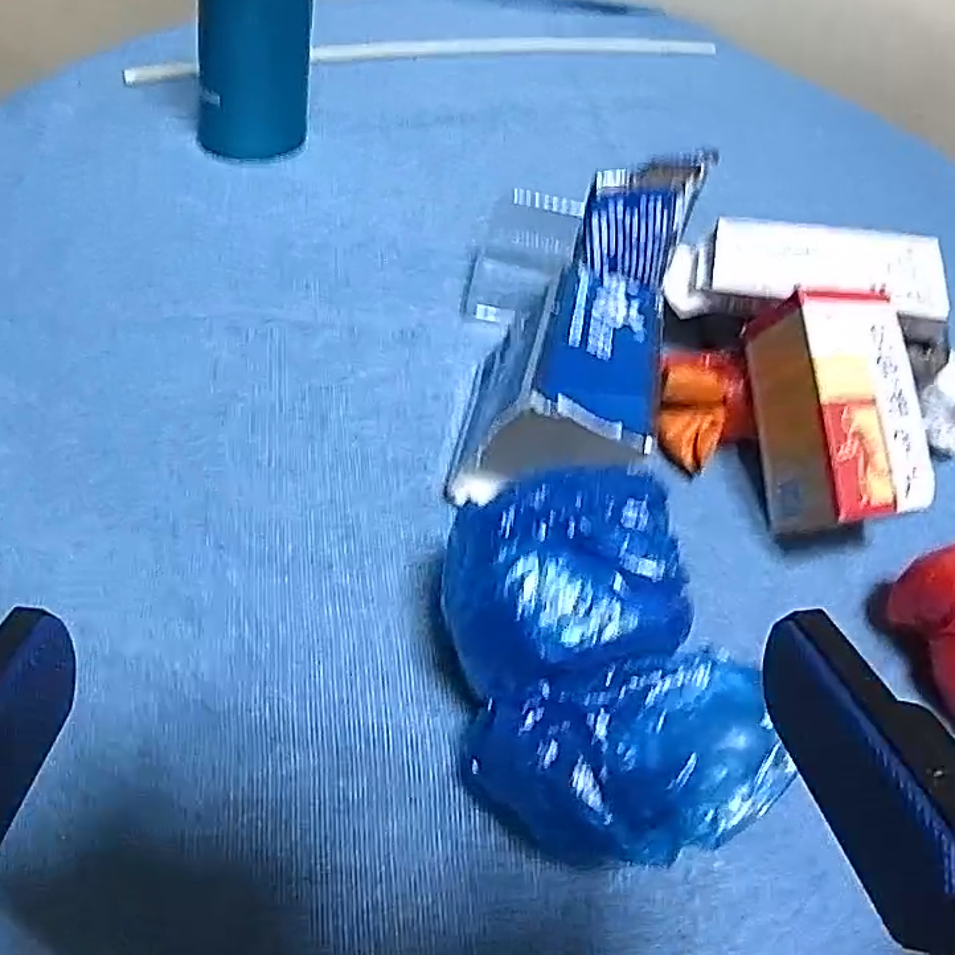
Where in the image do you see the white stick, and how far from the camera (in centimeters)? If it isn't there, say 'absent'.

x=570, y=45, 65.9cm

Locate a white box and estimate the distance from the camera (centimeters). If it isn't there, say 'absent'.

x=820, y=263, 30.1cm

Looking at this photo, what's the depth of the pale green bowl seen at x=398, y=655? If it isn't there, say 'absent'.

absent

